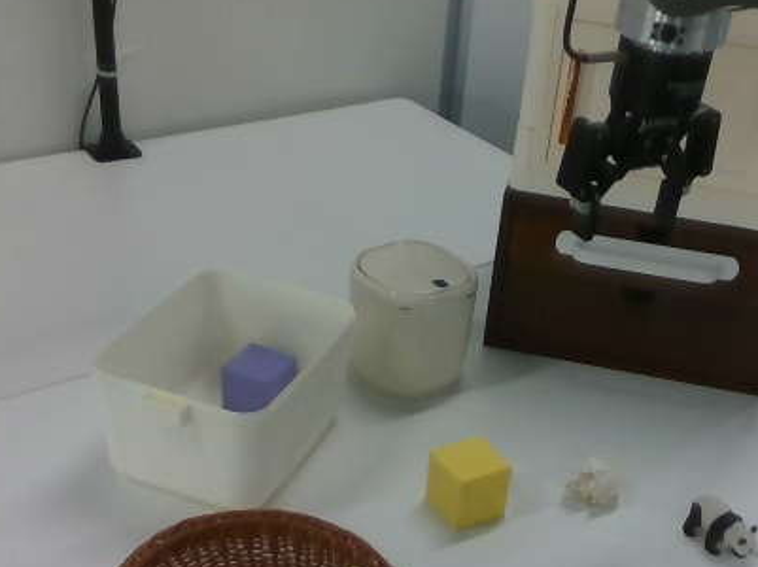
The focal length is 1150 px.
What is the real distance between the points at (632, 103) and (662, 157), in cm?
7.2
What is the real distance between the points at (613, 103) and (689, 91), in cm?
6.1
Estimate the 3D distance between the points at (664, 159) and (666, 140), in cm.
2.4
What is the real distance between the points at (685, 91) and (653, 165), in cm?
8.0
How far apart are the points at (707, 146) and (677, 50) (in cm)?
12.2
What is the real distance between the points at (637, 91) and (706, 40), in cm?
6.4
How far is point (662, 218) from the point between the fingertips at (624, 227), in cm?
4.3
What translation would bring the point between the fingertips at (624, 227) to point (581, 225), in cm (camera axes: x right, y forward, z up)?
-4.3, -3.8, -0.4
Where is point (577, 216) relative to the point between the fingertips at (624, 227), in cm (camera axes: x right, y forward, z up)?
-4.6, -3.7, 0.5
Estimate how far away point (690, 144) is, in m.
1.00
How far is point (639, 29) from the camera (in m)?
0.88
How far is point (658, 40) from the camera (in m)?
0.87
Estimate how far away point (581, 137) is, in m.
0.92
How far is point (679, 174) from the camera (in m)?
0.99
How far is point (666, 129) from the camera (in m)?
0.95
